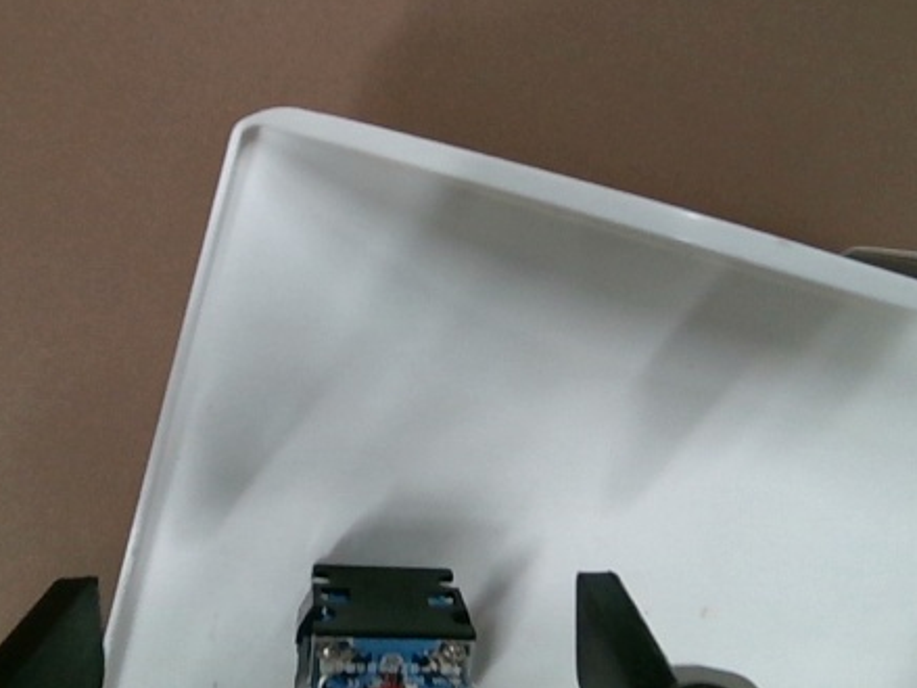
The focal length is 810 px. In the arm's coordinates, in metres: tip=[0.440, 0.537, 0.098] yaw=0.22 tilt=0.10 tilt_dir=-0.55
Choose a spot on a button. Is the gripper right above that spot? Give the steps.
Button: at (383, 684)
Going straight down, the gripper lands at: (336, 540)
Offset right in the image ≈ 0.008 m
Offset up in the image ≈ -0.017 m
Image right, in the arm's axes = (cos(yaw), sin(yaw)) = (cos(0.22), sin(0.22)) = (0.976, 0.218)
Image up, in the arm's axes = (-sin(yaw), cos(yaw)) = (-0.218, 0.976)
Move = offset right * image right + offset up * image up = 0.008 * (0.976, 0.218) + (-0.017) * (-0.218, 0.976) = (0.012, -0.015) m
New position = tip + move = (0.440, 0.537) + (0.012, -0.015) = (0.452, 0.522) m
Distance to move = sqrt(0.012^2 + (-0.015)^2) = 0.019 m
Lined up (within 0.02 m)? 0.019 < 0.02, so yes
